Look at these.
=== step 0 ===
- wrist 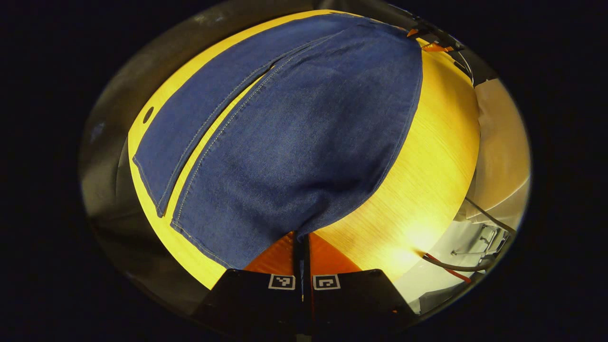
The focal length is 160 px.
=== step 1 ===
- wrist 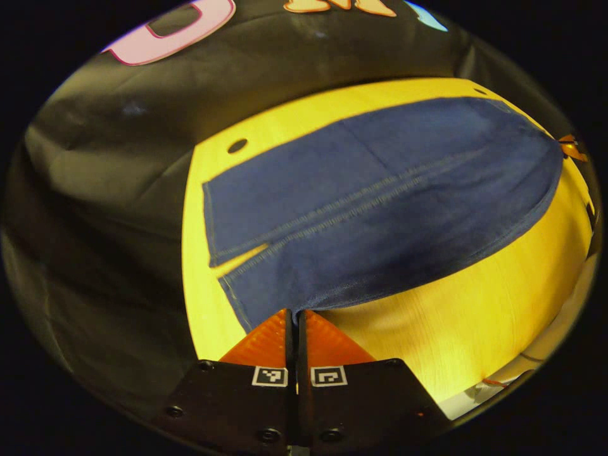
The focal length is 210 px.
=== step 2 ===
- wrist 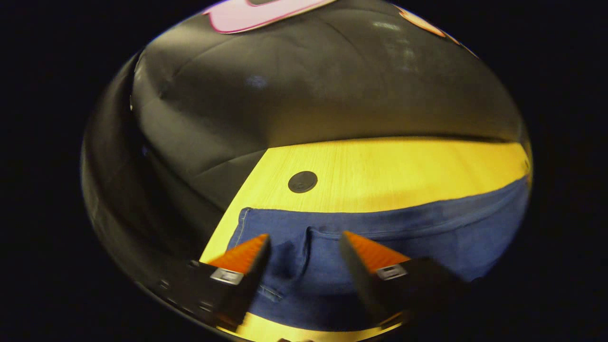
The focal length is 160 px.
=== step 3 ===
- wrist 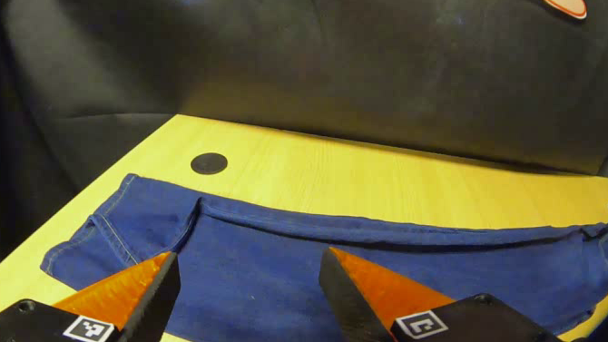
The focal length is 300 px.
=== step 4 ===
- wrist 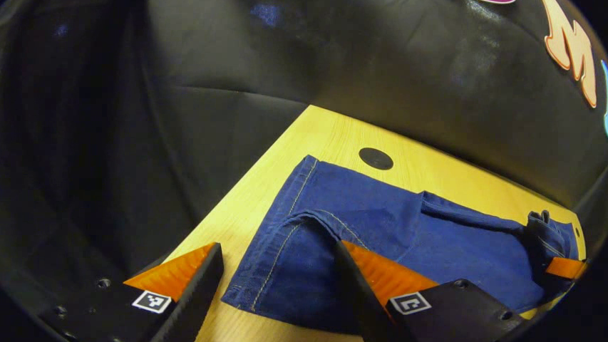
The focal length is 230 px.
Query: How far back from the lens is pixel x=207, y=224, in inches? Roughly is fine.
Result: 6 in
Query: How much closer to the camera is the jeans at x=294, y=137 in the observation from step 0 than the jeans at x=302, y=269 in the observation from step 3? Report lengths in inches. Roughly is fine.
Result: 5 in
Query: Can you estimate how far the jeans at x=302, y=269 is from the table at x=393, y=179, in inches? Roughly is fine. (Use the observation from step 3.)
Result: 9 in
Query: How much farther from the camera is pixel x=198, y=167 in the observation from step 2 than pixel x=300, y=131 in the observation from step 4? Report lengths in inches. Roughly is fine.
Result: 4 in
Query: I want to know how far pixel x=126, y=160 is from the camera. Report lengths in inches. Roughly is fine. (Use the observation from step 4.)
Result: 16 in
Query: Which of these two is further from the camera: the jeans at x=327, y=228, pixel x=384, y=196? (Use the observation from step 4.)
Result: pixel x=384, y=196
